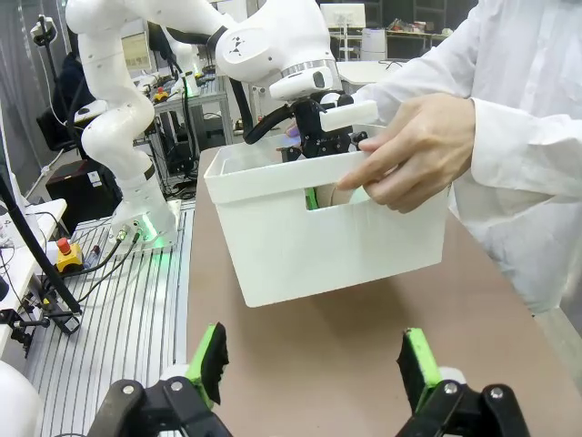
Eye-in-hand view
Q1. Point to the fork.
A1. I don't see any fork in this image.

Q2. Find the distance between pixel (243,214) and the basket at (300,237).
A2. Around 2.7 inches.

